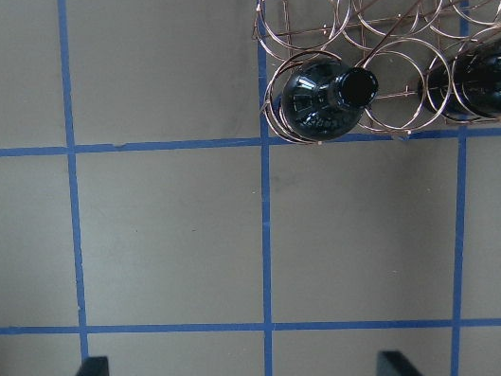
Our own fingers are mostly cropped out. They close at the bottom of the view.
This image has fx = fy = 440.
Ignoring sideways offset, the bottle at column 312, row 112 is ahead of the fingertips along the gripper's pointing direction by 22 cm.
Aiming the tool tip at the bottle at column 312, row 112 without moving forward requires 8 cm right and 11 cm up.
